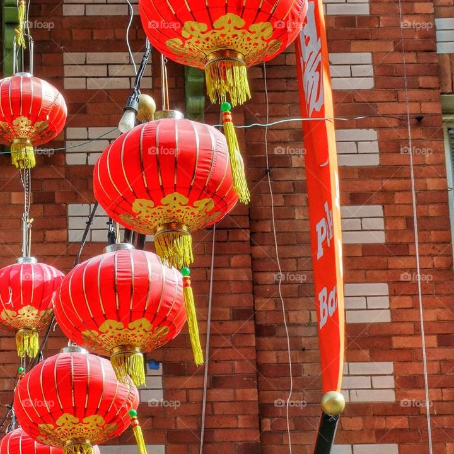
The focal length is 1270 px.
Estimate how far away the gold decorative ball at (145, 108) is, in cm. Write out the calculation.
Edge pixels: (146, 94), (143, 122)
Real size ≈ 16.3 cm
Size in pixels = sqrt((146 - 143)^2 + (122 - 94)^2) = 28 px
Distance from the camera = focal length * real size / size in pixels = 1270 * 16.3 / 28 = 739.3 cm
